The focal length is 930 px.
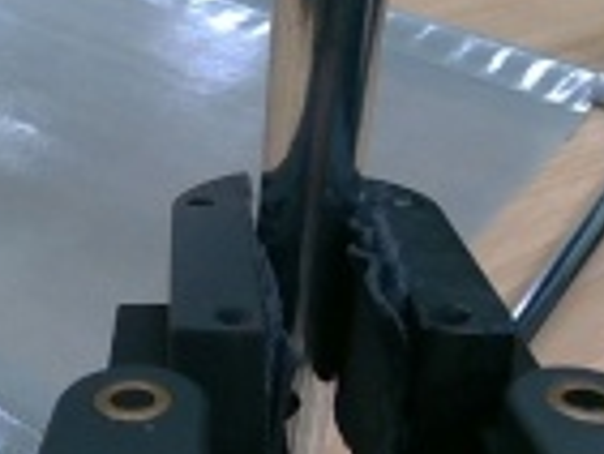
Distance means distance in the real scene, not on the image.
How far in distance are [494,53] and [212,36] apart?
11.0cm

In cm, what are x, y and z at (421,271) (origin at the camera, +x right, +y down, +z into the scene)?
(1.1, 0.4, 8.8)

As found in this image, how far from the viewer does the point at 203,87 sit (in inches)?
12.93

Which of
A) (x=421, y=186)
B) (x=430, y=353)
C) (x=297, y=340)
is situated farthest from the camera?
(x=421, y=186)

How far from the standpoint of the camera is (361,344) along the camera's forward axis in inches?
3.69

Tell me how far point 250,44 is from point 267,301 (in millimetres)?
283

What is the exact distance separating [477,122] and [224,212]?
9.39 inches

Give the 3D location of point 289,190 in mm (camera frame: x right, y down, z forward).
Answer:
(-2, -4, 94)

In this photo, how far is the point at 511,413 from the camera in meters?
0.076

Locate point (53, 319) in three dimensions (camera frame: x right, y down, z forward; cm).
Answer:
(-6.1, 2.3, 22.3)

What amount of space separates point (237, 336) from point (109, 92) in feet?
0.831

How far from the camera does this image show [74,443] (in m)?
0.067

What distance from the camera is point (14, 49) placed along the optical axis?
339mm

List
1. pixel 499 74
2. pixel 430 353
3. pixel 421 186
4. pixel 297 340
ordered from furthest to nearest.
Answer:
1. pixel 499 74
2. pixel 421 186
3. pixel 297 340
4. pixel 430 353

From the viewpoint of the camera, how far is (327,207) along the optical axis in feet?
0.309

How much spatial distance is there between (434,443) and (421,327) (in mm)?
11

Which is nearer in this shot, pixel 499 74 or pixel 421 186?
pixel 421 186

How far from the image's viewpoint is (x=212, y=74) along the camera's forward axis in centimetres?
33.7

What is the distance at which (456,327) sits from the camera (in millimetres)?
79

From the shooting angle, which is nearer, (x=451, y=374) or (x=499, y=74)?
(x=451, y=374)

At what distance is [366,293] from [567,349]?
0.513ft

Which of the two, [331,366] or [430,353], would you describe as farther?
[331,366]

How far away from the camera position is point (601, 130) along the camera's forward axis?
0.332 meters
